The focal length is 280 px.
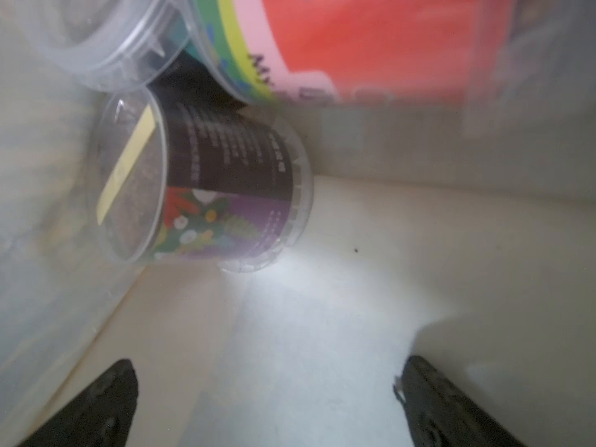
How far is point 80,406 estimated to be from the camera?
0.216 feet

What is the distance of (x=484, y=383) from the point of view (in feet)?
0.342

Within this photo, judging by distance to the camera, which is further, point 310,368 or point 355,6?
point 310,368

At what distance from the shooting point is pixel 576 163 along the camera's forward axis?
0.290 feet

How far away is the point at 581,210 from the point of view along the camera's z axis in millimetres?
89

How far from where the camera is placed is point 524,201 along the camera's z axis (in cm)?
9.5

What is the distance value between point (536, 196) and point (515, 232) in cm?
1.2

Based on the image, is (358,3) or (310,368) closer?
(358,3)

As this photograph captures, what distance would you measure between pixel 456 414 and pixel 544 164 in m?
0.072

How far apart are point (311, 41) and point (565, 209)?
0.288 ft

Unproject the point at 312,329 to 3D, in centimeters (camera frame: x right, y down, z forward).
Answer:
(0.6, 4.4, 12.9)

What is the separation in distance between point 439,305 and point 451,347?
0.014 meters

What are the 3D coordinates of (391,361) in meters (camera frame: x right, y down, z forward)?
(0.036, 0.050, 0.115)

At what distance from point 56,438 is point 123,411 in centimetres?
2.8

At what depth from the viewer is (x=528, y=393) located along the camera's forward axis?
0.098 meters

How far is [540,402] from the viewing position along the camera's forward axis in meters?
0.097

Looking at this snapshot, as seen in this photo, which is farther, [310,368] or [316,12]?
[310,368]

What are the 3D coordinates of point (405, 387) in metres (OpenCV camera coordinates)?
(0.035, 0.051, 0.100)

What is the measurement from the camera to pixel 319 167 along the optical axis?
0.130m

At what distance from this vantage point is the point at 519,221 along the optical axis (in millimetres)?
96

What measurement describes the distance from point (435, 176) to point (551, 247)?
3.7cm
